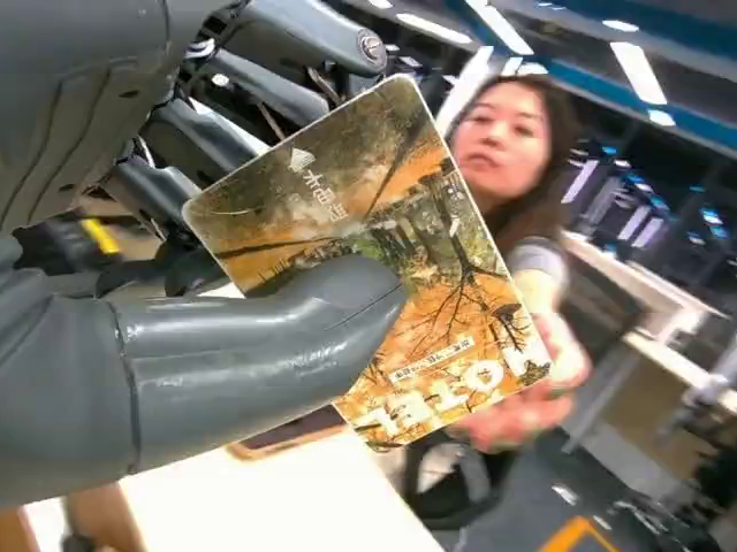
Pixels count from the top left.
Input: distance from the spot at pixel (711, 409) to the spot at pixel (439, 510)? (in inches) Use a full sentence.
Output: The spot at pixel (711, 409) and the spot at pixel (439, 510) sit about 39in from each other.
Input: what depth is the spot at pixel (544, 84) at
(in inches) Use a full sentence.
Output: Seen from the camera, the spot at pixel (544, 84) lies at a depth of 27in.
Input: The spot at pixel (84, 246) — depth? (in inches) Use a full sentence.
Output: The z-distance from the camera to the spot at pixel (84, 246) is 19in.
